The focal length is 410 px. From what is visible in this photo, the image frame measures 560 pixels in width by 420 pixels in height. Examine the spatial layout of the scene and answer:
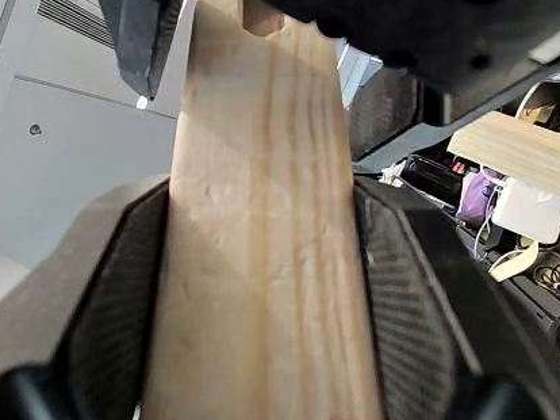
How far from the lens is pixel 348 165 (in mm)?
89

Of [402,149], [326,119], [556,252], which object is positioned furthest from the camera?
[556,252]

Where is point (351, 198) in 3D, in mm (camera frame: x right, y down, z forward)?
(15, -3, 85)

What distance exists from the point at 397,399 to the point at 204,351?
0.03m

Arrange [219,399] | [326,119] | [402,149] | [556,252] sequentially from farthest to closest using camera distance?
1. [556,252]
2. [402,149]
3. [326,119]
4. [219,399]

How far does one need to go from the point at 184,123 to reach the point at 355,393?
63mm

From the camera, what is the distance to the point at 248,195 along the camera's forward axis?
0.271 ft

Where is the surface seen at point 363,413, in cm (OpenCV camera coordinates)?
(1.3, 3.3, 7.0)

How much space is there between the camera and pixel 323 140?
0.09 m

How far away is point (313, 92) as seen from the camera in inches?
3.74

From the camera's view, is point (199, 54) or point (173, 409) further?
point (199, 54)

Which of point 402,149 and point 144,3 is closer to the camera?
point 144,3

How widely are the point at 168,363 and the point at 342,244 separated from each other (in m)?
0.04

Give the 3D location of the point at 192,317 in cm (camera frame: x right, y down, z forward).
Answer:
(-1.6, 1.9, 7.4)

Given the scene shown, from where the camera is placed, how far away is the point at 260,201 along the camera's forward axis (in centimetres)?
8.2

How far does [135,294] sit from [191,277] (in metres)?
0.01

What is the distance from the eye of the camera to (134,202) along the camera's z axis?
0.07m

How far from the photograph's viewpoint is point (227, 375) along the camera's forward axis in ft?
0.23

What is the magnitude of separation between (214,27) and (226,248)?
0.06 meters

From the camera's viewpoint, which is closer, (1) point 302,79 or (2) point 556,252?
(1) point 302,79

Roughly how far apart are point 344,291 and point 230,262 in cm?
2.2

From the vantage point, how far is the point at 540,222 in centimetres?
58.3

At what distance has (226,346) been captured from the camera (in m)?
0.07
